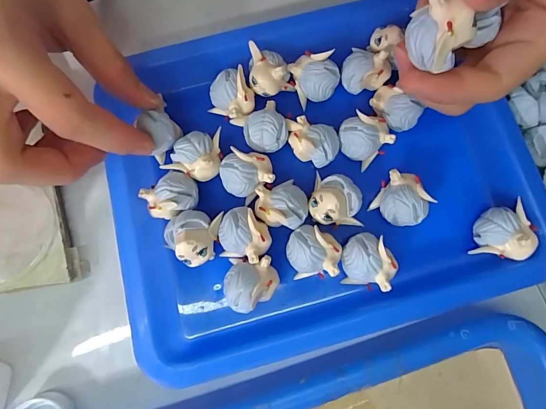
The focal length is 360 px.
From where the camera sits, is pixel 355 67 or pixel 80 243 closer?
pixel 355 67

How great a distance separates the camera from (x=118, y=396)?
0.201 m

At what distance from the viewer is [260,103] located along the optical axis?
202mm

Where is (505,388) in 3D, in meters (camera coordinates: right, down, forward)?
(0.118, 0.092, 0.186)

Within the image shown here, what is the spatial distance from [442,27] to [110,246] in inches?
7.83

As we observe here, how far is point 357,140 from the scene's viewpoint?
0.189m

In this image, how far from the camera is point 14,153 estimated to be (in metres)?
0.144

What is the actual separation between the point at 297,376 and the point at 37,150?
152 millimetres

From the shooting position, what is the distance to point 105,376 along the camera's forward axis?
0.203m

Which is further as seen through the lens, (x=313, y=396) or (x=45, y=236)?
(x=45, y=236)

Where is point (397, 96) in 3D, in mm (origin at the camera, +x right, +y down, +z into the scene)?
(70, -61, 190)

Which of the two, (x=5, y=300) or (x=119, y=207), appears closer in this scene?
(x=119, y=207)

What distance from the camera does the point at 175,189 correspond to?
0.614ft

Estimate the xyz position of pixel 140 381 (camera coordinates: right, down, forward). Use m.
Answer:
(-0.069, 0.092, 0.200)

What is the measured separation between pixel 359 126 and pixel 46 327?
0.204 metres

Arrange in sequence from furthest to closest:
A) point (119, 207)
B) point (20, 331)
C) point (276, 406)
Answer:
point (20, 331)
point (119, 207)
point (276, 406)

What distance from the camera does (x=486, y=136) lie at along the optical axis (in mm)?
192

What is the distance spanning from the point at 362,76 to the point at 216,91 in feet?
0.271

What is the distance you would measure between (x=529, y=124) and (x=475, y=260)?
8.3cm

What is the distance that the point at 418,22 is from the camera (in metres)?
0.126

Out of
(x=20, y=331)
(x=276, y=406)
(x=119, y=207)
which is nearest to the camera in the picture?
(x=276, y=406)

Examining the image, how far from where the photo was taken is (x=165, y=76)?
0.207 metres
